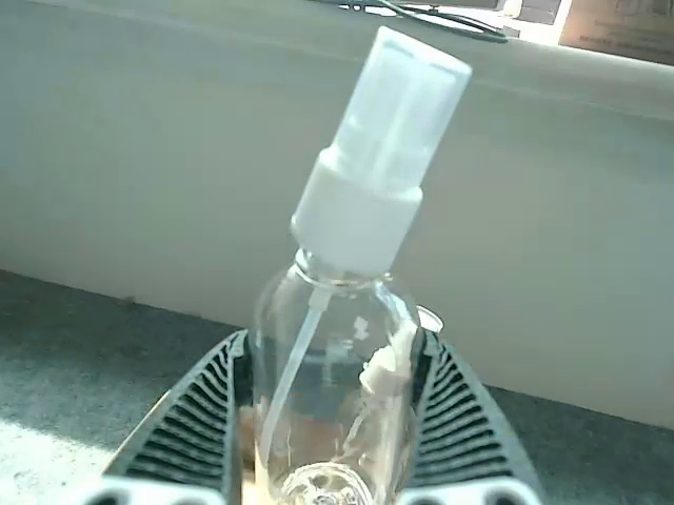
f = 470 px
The camera sees the capped bottle at pixel <316, 357> at a depth of 4.4 inches.
The Euclidean distance from the spot at <483, 391> to the capped bottle at pixel <316, 357> measures 1.5 inches.
Seen from the camera, of the spot at <443, 471> and the spot at <239, 329> the further one is the spot at <239, 329>.
Comparing the spot at <323, 19> and the spot at <483, 391>, the smaller distance from the camera belongs to the spot at <483, 391>.
